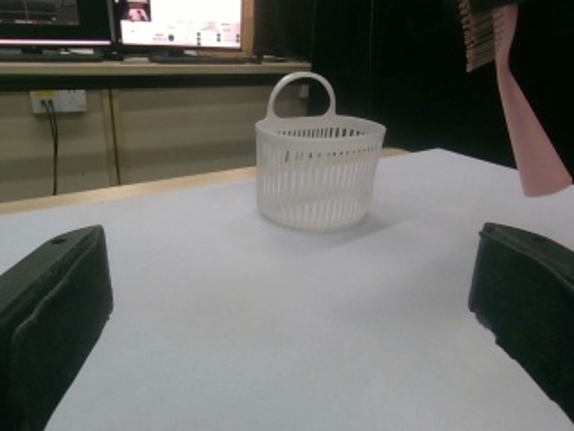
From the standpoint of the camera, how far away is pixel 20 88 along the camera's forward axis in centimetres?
115.0

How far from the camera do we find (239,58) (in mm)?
1726

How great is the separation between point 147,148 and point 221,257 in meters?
1.32

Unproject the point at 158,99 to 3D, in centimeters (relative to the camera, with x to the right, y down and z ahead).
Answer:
(-49.3, -44.5, 145.4)

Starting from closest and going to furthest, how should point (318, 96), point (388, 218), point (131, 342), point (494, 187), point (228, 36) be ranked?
1. point (131, 342)
2. point (388, 218)
3. point (494, 187)
4. point (318, 96)
5. point (228, 36)

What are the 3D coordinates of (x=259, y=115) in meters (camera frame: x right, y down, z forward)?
(-0.125, -0.436, 1.702)

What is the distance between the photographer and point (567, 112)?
2.884 ft

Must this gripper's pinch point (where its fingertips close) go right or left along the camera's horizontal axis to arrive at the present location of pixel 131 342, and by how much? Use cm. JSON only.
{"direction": "left", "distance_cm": 9.5}

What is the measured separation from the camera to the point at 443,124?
1110mm

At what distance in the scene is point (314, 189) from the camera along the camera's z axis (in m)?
0.37

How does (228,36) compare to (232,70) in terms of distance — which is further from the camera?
(228,36)

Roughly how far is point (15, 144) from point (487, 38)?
1401 mm

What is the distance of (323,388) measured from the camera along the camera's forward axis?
216 millimetres

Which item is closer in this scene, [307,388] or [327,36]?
[307,388]

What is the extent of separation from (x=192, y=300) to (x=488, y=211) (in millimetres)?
370

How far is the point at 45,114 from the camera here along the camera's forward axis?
4.014 ft

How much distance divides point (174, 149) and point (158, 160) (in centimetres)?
8.0

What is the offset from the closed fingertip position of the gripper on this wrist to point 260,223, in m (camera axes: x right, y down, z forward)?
(-0.026, 0.001, 0.283)

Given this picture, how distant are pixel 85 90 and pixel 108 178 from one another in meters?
0.33

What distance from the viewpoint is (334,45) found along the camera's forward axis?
1.38m

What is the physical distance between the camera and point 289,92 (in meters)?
1.75

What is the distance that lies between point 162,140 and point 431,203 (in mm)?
1279

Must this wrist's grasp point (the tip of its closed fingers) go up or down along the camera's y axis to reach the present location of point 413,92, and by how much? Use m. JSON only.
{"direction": "up", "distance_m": 0.366}

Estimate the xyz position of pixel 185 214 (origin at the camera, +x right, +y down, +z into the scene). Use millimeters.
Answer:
(-106, -1, 400)

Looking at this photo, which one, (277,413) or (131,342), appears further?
(131,342)

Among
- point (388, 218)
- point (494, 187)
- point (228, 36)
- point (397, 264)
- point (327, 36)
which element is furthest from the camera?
point (228, 36)

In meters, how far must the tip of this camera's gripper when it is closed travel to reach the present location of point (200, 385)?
0.14
